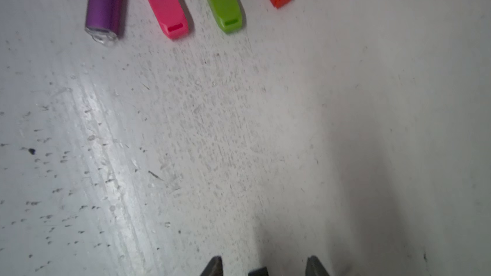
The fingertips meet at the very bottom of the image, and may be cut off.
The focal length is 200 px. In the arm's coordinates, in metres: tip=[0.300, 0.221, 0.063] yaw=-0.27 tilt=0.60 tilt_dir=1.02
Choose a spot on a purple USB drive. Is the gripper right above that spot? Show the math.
Purple USB drive: pixel (98, 7)
Going straight down, the gripper lands at: (252, 238)
Error right in the picture ≈ -0.103 m
Error up in the picture ≈ 0.139 m
Picture right, in the arm's axes = (cos(yaw), sin(yaw)) = (cos(-0.27), sin(-0.27)) = (0.964, -0.267)
Picture up, in the arm's axes = (-sin(yaw), cos(yaw)) = (0.267, 0.964)
Move = error right × picture right + error up × picture up = -0.103 × (0.964, -0.267) + 0.139 × (0.267, 0.964) = (-0.062, 0.161) m
Goal = tip + move = (0.300, 0.221) + (-0.062, 0.161) = (0.238, 0.382) m
Distance to move = √((-0.062)² + 0.161²) = 0.173 m
Lined up (within 0.02 m)? 0.173 ≥ 0.02, so no
